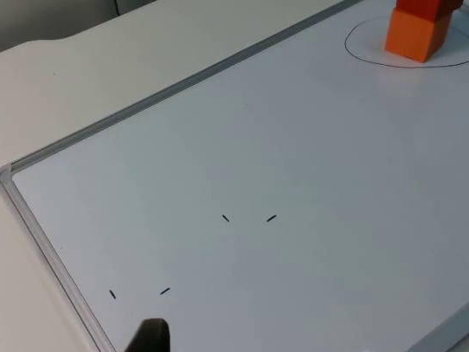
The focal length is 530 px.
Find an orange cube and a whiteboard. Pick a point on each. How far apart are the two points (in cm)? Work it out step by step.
Orange cube: pixel (414, 38), depth ≈ 58.9 cm
Whiteboard: pixel (273, 206), depth ≈ 49.1 cm
Gap in the image plane ≈ 24.9 cm
Depth gap = 58.9 − 49.1 = 9.8 cm
Total distance = √(gap in the image plane² + depth gap²) = √(24.9² + 9.8²) = 26.8 cm
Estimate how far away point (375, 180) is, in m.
0.500
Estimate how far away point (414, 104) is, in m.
0.562
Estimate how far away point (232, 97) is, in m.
0.602
